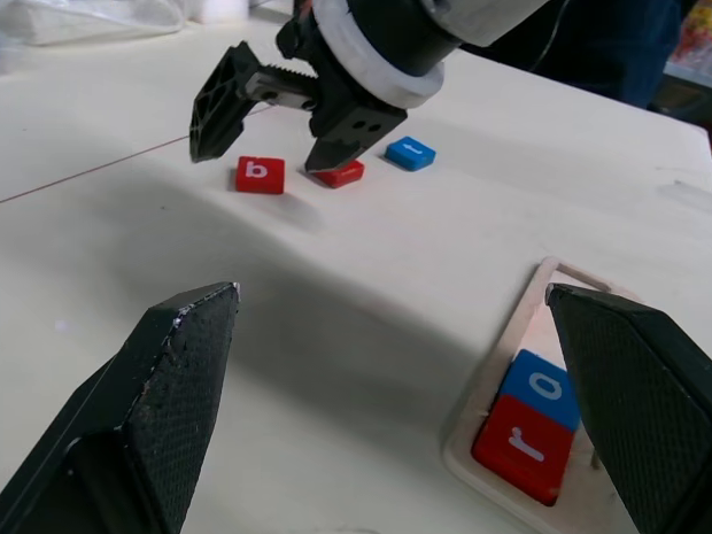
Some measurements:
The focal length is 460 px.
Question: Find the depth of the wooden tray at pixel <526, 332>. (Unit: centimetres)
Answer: 22.9 cm.

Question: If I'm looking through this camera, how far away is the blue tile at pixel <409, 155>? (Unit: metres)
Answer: 0.351 m.

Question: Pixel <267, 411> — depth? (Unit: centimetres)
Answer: 16.9 cm.

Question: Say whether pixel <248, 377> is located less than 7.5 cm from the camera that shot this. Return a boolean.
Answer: False

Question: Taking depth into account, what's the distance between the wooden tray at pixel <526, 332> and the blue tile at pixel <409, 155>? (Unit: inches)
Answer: 6.9 in.

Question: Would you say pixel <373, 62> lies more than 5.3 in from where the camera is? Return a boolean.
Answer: True

